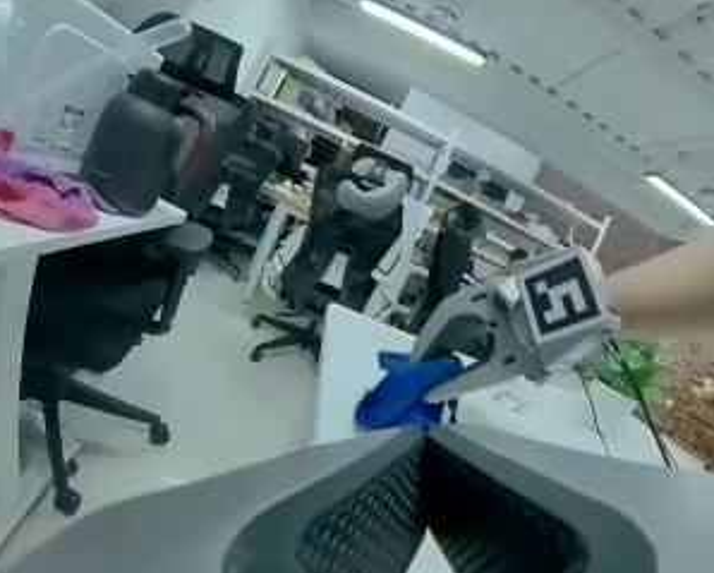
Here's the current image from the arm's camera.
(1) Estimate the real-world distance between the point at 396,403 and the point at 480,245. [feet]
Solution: 10.8 feet
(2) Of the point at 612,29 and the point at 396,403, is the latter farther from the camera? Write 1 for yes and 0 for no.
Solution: 0
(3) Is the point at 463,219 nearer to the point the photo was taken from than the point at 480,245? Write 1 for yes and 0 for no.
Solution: 1
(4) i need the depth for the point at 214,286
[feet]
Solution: Maybe 8.0 feet.
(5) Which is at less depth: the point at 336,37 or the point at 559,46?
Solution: That would be the point at 559,46.
